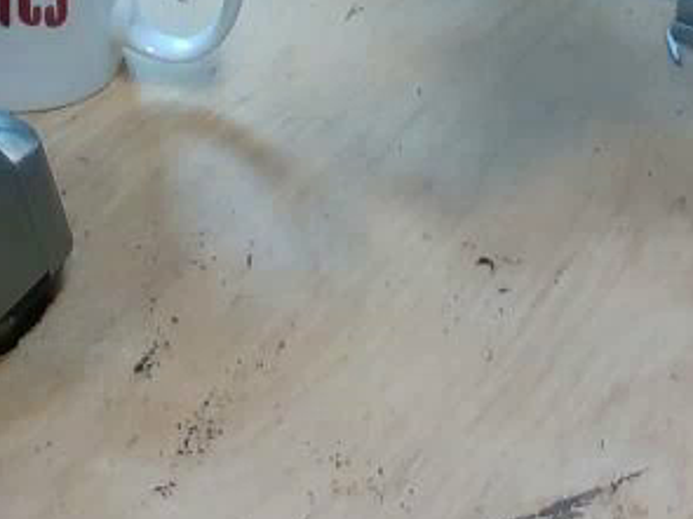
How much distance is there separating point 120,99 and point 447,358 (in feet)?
0.546

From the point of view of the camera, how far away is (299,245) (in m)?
0.453

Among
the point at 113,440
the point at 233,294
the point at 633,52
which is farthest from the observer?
the point at 633,52

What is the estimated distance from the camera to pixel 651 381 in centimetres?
42.1

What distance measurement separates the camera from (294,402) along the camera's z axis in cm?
39.3

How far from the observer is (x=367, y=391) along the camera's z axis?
0.402m

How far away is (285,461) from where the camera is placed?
14.76 inches

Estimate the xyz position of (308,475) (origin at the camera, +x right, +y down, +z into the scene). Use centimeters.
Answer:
(-1.0, 5.7, 37.2)

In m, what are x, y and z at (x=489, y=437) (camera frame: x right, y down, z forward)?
(0.040, 0.049, 0.392)

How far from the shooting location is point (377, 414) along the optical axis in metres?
0.394

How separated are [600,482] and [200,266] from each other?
0.139m

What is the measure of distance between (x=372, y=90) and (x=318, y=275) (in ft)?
0.384

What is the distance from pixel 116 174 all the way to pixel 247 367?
102 mm

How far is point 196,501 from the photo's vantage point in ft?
1.177

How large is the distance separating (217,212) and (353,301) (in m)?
0.059

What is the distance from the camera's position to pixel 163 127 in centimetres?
49.9

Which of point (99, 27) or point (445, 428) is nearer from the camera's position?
point (445, 428)

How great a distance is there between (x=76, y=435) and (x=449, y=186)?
0.175 m

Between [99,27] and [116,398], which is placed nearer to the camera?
[116,398]

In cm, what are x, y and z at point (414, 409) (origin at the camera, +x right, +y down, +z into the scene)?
(1.9, 4.2, 39.8)

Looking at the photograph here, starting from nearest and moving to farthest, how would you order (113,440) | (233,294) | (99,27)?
(113,440) < (233,294) < (99,27)

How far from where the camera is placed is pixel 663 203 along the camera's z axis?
19.68 inches

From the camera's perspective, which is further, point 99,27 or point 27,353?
point 99,27
